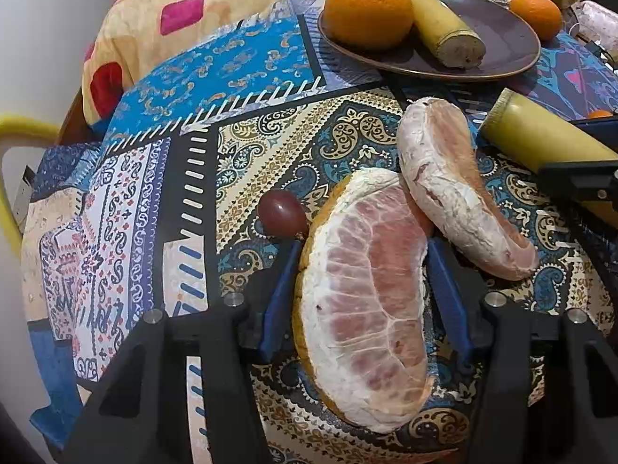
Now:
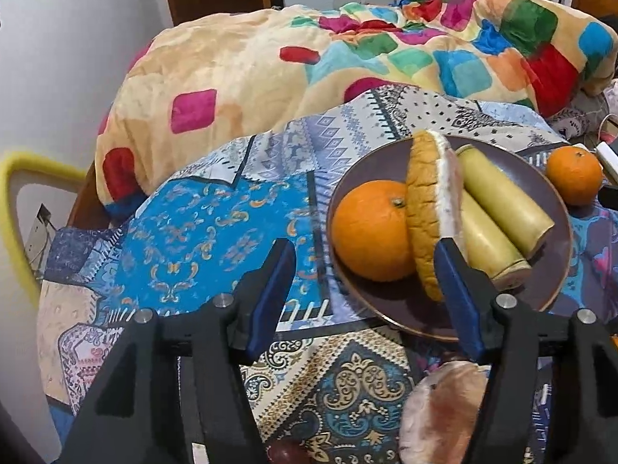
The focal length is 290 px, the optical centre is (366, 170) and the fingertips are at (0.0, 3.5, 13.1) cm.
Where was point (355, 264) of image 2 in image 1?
[349, 27]
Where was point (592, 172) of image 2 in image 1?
[552, 10]
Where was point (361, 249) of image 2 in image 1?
[355, 13]
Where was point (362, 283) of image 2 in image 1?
[354, 50]
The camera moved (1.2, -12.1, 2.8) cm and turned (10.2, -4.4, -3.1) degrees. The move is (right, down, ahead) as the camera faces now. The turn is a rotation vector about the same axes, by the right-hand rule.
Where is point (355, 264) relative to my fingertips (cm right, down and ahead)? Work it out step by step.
Match in image 1: (349, 27)
Lens distortion: too large to triangulate
Depth by eye ≈ 16.4 cm
Right of the camera ≈ -0.6 cm
Down from the camera ≈ 5.5 cm
Offset = (right, down, depth) - fingertips = (-0.6, 5.5, 16.4) - (0.0, 3.5, 13.1) = (-0.6, 2.0, 3.3) cm
Would closing now pinch that exact spot? no
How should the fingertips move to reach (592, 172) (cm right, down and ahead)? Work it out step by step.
Match in image 1: (552, 10)
Lens distortion: too large to triangulate
Depth by eye ≈ 20.8 cm
Right of the camera ≈ 21.0 cm
Down from the camera ≈ 0.2 cm
Offset = (right, down, depth) - fingertips = (21.0, 0.2, 20.8) - (0.0, 3.5, 13.1) = (21.0, -3.3, 7.7) cm
Would closing now pinch that exact spot? no
